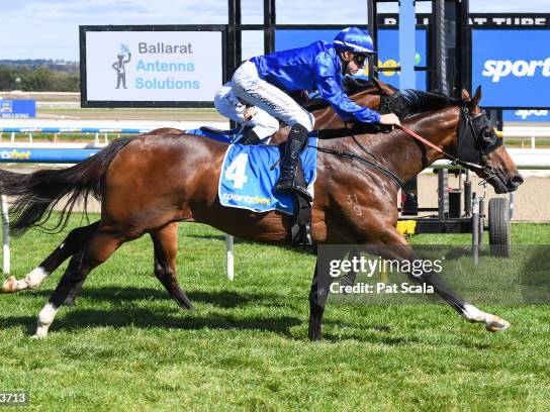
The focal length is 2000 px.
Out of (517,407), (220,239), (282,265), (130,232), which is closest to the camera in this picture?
(517,407)

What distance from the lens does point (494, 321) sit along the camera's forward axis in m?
11.6

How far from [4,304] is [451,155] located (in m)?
3.67

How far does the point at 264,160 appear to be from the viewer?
39.0 ft

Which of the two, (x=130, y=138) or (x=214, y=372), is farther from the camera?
(x=130, y=138)

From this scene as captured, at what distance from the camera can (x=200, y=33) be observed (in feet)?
66.1

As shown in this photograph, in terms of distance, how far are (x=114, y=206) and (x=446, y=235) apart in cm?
1139

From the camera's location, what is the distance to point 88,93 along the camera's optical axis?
827 inches

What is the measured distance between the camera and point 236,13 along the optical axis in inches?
722

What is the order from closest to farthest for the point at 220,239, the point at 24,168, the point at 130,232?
the point at 130,232 → the point at 220,239 → the point at 24,168

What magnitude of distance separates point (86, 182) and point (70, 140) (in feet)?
137

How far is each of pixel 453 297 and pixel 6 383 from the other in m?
2.93

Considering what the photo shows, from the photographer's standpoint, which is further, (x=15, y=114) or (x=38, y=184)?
(x=15, y=114)

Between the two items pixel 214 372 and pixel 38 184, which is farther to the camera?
pixel 38 184

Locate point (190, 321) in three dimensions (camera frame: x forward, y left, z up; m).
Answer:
(13.41, 0.57, -0.78)

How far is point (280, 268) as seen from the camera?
59.2ft

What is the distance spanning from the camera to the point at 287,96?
1232 centimetres

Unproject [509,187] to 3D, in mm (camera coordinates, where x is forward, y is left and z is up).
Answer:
(12549, -1467, 117)

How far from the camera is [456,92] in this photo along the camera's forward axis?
16.5m

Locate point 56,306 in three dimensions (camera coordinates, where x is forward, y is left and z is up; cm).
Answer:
(1220, 134, -61)

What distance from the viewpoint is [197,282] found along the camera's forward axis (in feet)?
54.2

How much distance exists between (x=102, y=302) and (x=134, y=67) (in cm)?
622

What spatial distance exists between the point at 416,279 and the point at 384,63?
485 inches
